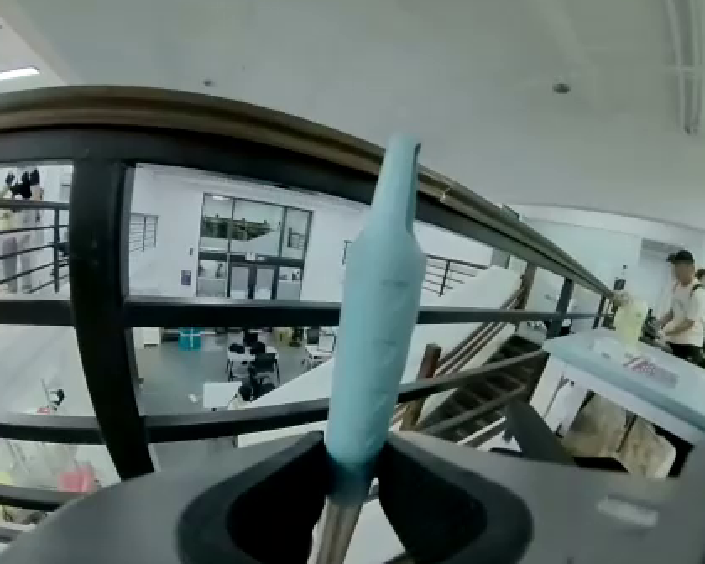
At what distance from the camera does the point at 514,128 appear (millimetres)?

2900 mm

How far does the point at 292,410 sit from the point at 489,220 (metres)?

0.510 m

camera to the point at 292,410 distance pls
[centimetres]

38.1 cm

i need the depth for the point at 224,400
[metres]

3.847 m

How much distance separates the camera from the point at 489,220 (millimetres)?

474 mm

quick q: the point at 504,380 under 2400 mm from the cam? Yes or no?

no

